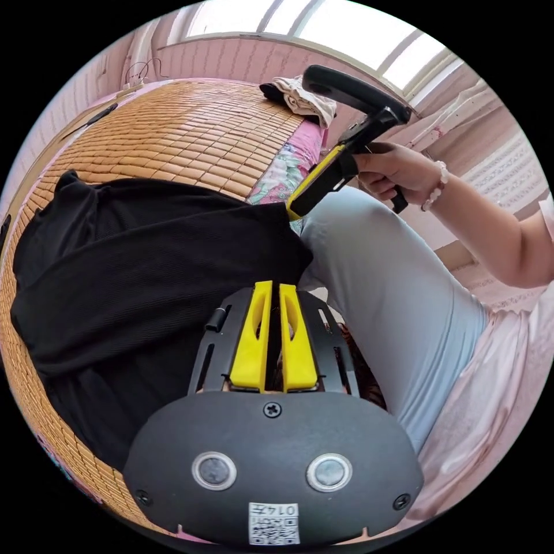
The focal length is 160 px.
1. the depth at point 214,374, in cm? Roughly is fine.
Looks like 6 cm.
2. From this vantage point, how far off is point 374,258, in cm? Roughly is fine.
Looks like 21 cm.
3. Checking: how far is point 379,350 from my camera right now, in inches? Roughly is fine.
It's about 8 in away.
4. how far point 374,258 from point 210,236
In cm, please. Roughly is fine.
Roughly 23 cm in a straight line.
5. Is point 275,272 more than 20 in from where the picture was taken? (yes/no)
no
